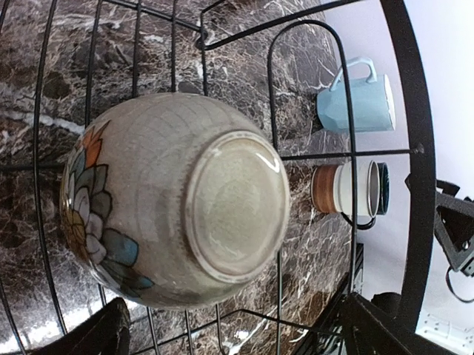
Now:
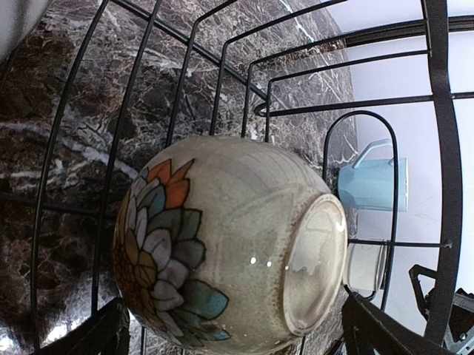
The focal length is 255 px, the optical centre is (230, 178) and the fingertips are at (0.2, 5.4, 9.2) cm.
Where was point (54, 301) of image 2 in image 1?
[23, 257]
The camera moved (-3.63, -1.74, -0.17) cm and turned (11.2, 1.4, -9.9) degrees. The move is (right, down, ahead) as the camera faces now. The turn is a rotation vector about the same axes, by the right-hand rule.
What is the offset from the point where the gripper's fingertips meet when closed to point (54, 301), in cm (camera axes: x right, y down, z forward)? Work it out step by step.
In image 1: (23, 257)
Lens distortion: too large to triangulate
Depth by eye ≈ 8.9 cm
Right of the camera ≈ -8.2 cm
Down from the camera ≈ 5.7 cm
Offset = (right, down, depth) − fingertips = (-8.2, 5.7, 8.9) − (0.2, 5.4, 9.2) = (-8.4, 0.3, -0.3) cm
Would the fingertips close on that exact spot? no
